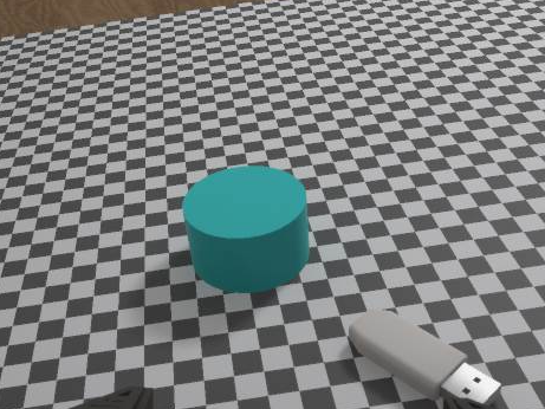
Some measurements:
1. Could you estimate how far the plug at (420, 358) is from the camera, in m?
0.197
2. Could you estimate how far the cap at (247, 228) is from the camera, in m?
0.226
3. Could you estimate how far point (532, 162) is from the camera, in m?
0.290
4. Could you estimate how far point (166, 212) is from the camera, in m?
0.280
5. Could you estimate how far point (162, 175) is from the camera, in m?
0.304
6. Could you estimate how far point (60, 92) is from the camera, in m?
0.385
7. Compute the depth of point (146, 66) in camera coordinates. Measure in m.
0.405
